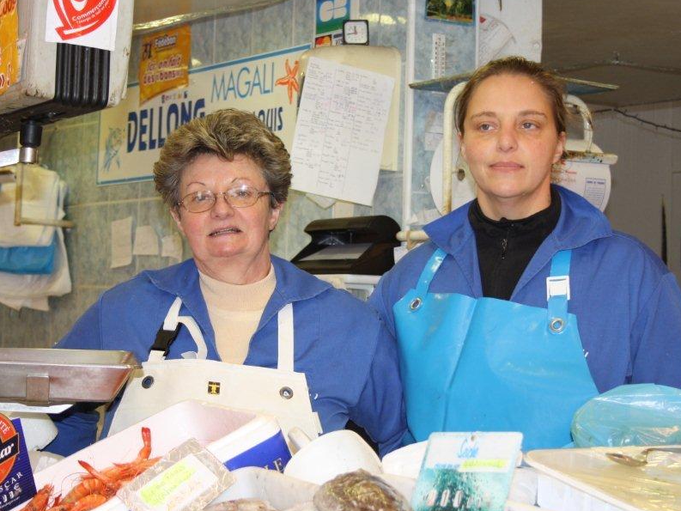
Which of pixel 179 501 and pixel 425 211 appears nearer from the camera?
pixel 179 501

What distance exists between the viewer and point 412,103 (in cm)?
413

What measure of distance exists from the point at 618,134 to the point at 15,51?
7895mm

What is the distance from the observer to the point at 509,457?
1325mm

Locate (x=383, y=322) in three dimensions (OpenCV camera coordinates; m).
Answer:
(0.11, 0.17, 2.49)

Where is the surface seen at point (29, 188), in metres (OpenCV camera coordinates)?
(-1.97, -0.43, 6.18)

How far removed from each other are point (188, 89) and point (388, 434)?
3313 mm

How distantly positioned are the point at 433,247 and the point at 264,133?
53cm

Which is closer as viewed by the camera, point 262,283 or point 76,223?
point 262,283

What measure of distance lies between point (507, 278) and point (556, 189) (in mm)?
284

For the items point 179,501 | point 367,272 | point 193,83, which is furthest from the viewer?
point 193,83

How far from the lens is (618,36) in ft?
19.2

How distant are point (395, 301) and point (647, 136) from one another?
665 centimetres

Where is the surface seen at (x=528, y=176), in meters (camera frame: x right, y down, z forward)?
(0.44, -0.19, 2.28)

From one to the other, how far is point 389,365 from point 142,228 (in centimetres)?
346

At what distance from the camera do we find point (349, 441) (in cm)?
156

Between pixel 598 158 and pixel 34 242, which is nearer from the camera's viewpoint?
pixel 598 158

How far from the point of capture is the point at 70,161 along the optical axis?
6367mm

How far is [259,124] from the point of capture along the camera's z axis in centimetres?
239

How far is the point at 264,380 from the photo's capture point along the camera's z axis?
7.00ft

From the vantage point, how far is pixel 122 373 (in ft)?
5.04

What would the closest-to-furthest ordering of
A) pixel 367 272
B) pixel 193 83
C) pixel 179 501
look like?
pixel 179 501
pixel 367 272
pixel 193 83

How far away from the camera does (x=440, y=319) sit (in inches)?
91.1
